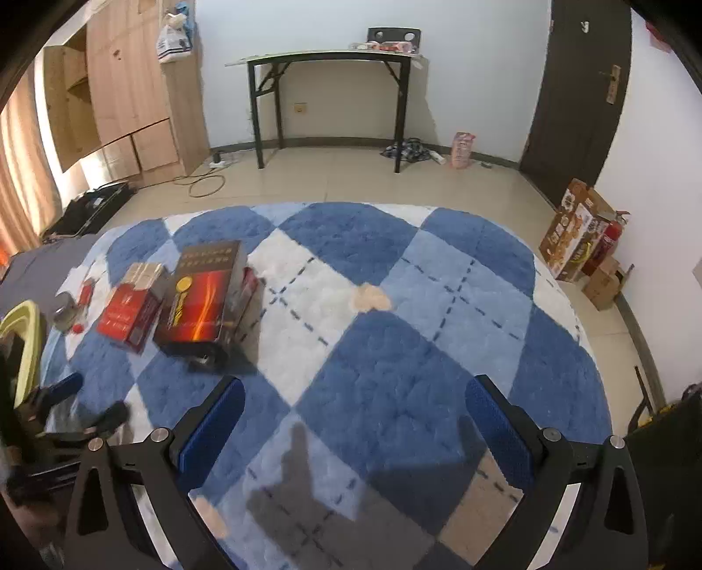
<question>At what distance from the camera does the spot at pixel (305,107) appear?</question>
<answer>156.1 cm</answer>
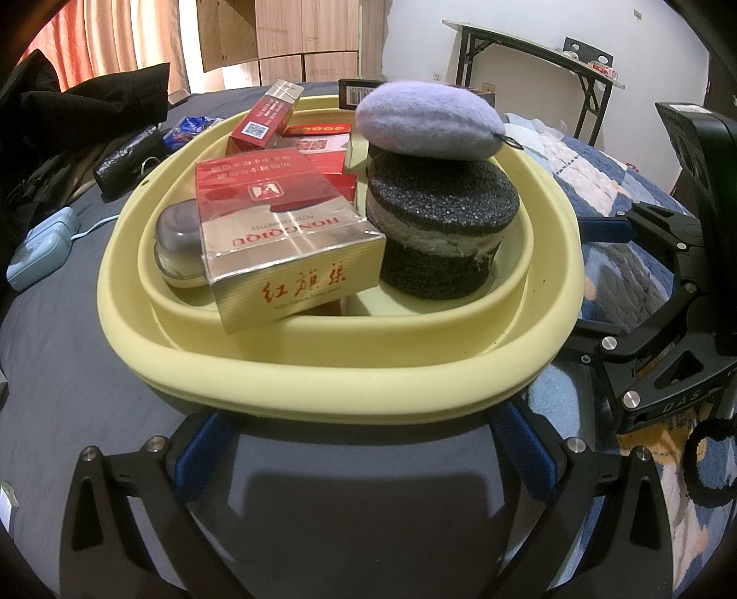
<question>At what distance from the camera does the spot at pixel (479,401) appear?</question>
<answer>6.9 cm</answer>
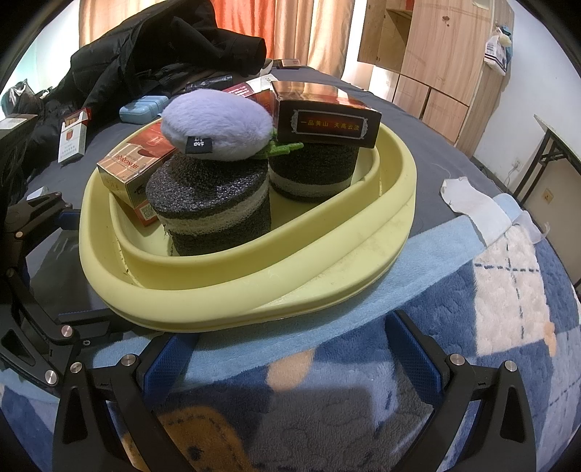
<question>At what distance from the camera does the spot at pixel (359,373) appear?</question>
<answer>9.2 cm</answer>
